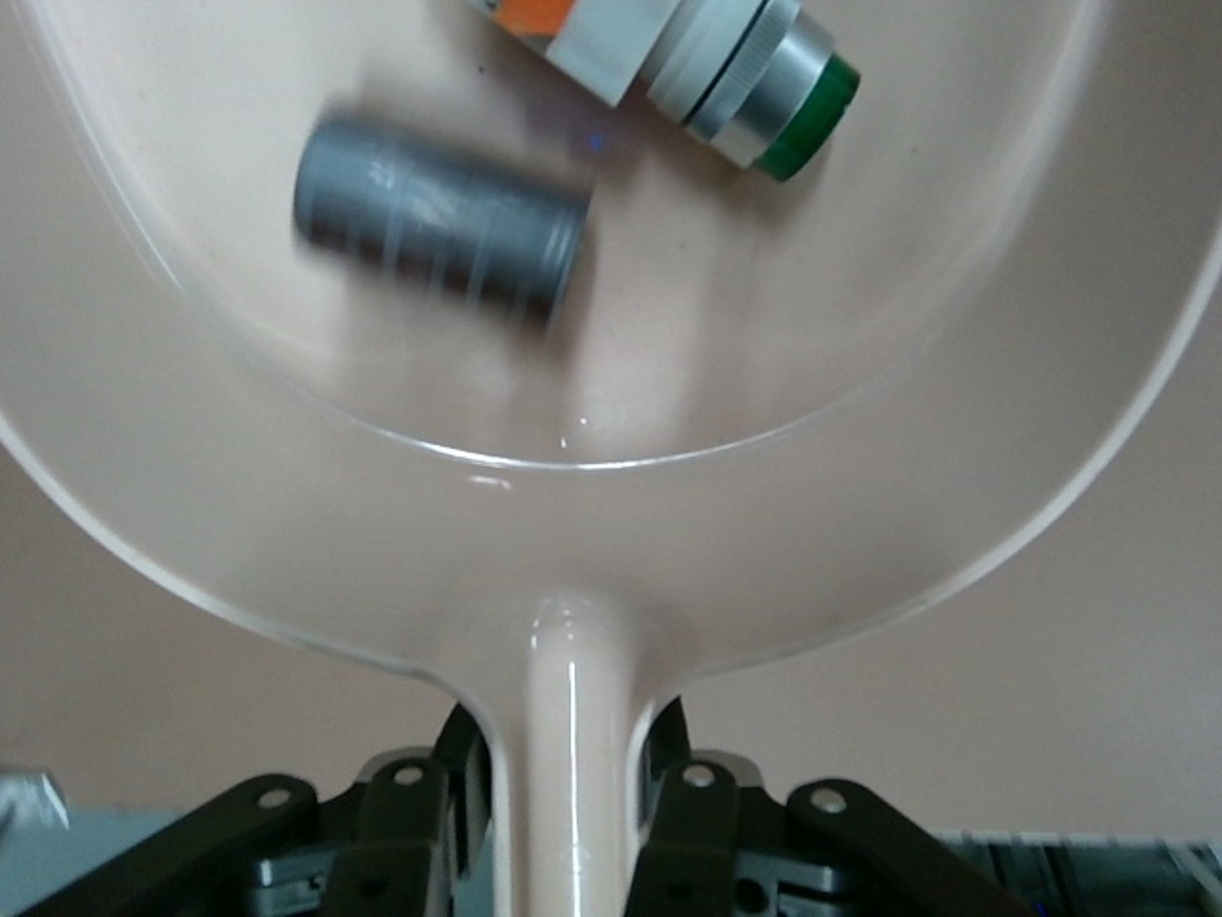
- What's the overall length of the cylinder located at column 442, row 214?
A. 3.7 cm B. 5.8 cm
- B.
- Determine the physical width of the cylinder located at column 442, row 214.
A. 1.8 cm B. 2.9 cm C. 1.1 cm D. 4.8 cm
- B.
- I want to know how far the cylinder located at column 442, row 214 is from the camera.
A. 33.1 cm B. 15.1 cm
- B.
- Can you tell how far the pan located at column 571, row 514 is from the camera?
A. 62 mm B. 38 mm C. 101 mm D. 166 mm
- D.
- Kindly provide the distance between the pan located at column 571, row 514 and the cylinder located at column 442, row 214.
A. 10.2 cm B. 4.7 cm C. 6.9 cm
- C.
